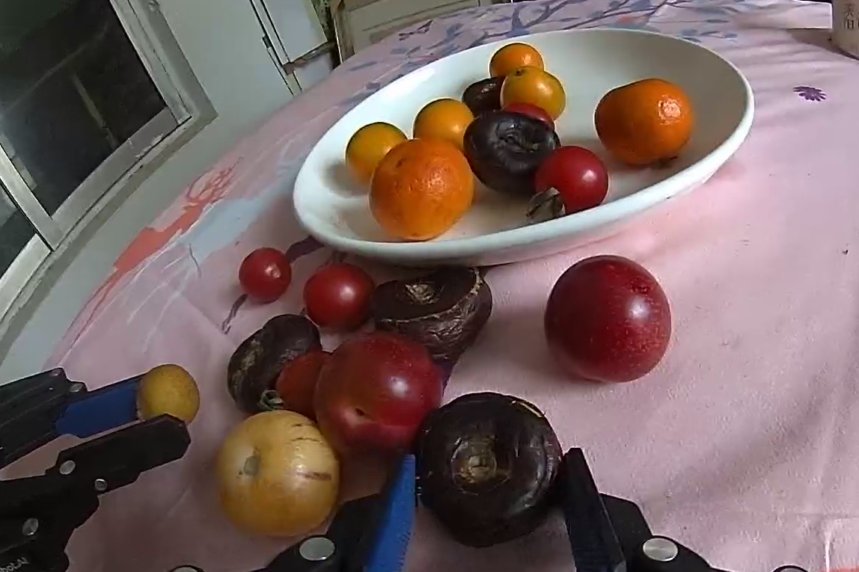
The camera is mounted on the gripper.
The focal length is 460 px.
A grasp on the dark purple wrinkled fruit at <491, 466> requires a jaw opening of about 0.036 m.
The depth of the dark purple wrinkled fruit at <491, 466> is 0.112 m.
